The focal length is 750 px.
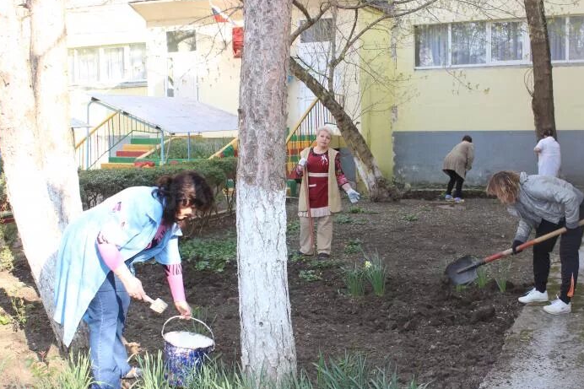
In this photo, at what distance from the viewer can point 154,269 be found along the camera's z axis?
319 inches

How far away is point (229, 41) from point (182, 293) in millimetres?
13652

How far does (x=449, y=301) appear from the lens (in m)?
6.25

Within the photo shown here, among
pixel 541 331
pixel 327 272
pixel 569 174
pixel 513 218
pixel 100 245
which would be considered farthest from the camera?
pixel 569 174

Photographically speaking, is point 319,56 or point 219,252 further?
point 319,56

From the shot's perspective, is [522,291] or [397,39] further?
[397,39]

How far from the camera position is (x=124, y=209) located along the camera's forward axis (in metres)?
3.94

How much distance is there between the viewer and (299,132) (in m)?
16.9

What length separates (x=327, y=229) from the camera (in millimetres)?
8464

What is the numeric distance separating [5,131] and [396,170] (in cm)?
1368

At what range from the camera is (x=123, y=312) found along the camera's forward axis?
448 cm

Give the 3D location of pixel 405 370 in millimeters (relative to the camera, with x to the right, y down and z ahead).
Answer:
(699, 1081, 4603)

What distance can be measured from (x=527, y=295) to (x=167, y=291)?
10.9ft

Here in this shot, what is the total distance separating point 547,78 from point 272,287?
33.7 feet

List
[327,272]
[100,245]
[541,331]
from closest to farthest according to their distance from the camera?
[100,245] → [541,331] → [327,272]

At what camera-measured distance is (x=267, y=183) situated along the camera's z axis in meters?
3.86

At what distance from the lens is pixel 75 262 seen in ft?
13.2

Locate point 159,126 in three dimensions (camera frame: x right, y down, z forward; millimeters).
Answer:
(-2366, -1217, 13353)

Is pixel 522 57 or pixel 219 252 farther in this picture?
pixel 522 57

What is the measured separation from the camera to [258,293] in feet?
12.8

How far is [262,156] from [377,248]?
5.31 m

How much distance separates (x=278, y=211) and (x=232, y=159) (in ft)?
24.4

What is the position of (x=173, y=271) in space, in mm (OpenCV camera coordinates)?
(-688, 445, 4347)
